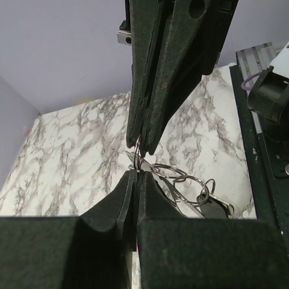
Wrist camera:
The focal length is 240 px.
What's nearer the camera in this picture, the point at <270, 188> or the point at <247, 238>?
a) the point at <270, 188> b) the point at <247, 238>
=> b) the point at <247, 238>
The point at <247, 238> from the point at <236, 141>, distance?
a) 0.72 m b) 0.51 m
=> b) 0.51 m
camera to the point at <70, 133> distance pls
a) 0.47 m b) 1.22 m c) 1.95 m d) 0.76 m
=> d) 0.76 m
